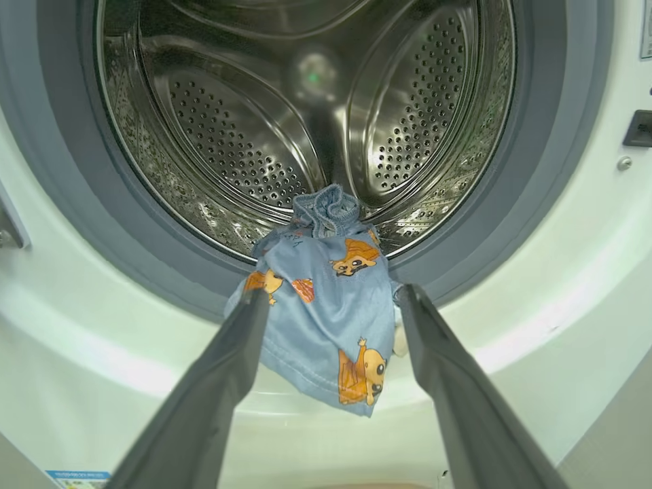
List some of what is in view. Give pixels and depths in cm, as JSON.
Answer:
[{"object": "clothes", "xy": [324, 318], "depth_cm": 21.6}]

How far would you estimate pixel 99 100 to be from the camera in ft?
0.71

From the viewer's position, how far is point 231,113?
488 mm

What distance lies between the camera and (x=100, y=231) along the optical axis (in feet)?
0.66

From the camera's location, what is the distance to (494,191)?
0.22 metres

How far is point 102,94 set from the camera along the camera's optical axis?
22.0 centimetres

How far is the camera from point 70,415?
26.1cm

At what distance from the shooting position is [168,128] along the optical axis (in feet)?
1.60

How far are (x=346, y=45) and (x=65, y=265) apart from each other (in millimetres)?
405

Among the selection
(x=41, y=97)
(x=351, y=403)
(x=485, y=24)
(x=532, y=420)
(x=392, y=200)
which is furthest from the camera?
(x=392, y=200)

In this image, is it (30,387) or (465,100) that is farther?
(465,100)

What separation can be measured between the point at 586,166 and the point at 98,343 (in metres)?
0.34

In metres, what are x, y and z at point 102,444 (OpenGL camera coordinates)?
(-0.185, -0.166, -0.282)

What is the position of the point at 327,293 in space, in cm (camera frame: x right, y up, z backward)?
(0.1, -3.3, -22.9)

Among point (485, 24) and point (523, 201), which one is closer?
point (523, 201)

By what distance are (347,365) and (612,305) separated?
195 millimetres

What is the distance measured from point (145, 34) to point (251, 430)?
1.551 feet

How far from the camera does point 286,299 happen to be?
221 millimetres
